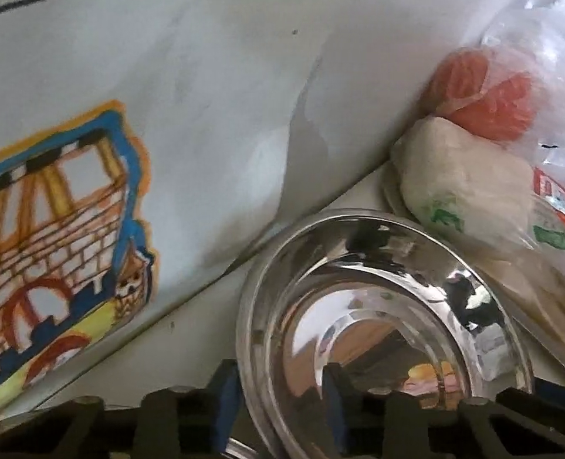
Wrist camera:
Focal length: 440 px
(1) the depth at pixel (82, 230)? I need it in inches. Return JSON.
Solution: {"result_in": 3.9}
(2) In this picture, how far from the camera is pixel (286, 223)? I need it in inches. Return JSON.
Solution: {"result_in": 8.9}
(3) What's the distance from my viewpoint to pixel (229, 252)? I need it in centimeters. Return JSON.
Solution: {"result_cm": 17.7}
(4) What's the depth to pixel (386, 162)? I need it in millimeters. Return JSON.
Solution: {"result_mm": 297}
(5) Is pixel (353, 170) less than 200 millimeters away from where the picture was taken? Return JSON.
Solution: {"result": false}
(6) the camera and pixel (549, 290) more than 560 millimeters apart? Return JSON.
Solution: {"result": false}
